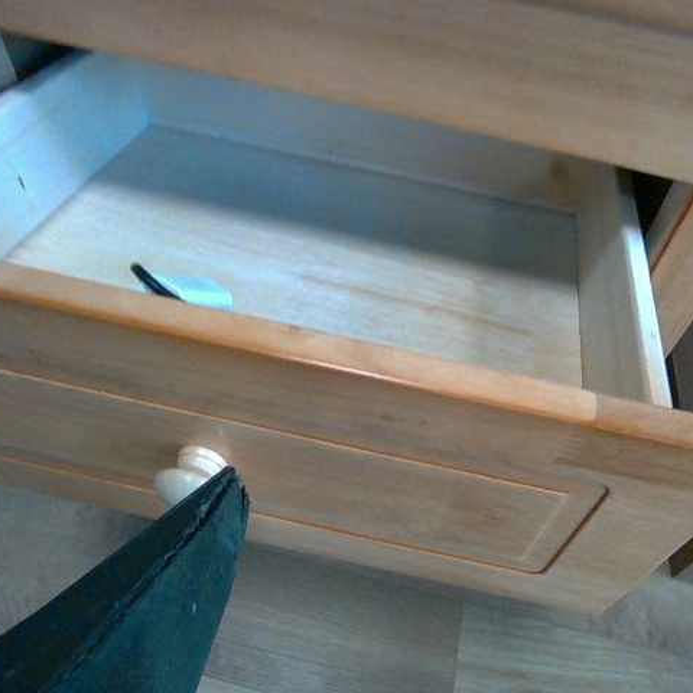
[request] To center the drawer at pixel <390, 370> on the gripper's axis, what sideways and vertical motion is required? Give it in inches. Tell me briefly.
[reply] Go 0.7 inches left and 1.0 inches down.
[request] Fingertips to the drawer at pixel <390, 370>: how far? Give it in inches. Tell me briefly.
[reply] The drawer at pixel <390, 370> is 3.4 inches away.
